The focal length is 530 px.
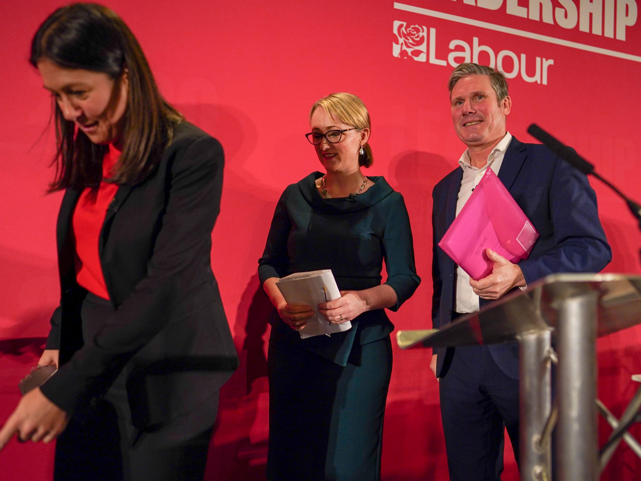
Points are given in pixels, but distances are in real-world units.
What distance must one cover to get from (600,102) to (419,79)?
3.84ft

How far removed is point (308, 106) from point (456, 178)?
767 millimetres

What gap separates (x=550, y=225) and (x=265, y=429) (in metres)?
1.45

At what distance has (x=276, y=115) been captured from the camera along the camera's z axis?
2339 millimetres

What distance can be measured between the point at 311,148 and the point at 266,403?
116 centimetres

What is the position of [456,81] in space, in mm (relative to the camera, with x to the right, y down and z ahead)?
(546, -638, 2130)

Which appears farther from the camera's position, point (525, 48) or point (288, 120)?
point (525, 48)

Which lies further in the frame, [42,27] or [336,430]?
[336,430]

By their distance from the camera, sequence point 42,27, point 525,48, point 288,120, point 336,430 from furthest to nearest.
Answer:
point 525,48
point 288,120
point 336,430
point 42,27

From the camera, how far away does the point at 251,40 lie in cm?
229

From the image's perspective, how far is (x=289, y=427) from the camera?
191 centimetres

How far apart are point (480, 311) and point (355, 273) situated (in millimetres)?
1092

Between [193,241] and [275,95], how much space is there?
144 centimetres

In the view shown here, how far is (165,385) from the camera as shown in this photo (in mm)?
1063

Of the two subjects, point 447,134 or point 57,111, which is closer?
point 57,111

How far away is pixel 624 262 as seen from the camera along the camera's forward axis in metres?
3.04

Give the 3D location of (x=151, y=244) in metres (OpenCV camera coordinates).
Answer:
(-0.34, 0.01, 1.06)

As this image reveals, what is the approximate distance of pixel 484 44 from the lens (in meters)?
2.75

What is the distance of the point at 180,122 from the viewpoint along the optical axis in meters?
1.15

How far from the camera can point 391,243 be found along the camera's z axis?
1.95m

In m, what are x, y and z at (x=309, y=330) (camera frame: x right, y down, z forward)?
(-0.04, 0.31, 1.85)

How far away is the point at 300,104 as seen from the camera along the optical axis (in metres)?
2.38

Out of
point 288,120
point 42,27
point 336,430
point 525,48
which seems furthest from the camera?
point 525,48
